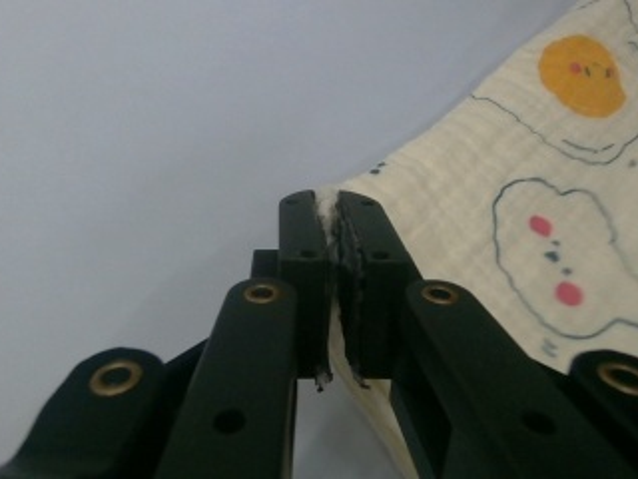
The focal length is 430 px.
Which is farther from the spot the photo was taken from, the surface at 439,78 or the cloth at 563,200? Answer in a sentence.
The surface at 439,78 is farther.
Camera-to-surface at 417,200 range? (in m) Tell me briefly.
Roughly 0.144m.
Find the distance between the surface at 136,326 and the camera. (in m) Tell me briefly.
Roughly 0.139m from the viewpoint.
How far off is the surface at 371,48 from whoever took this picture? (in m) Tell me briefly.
Close to 0.203m.
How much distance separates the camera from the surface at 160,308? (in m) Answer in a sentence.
The surface at 160,308 sits about 0.142m away.
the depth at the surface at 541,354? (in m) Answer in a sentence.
It's 0.148m away.
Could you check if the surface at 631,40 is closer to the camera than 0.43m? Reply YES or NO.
YES
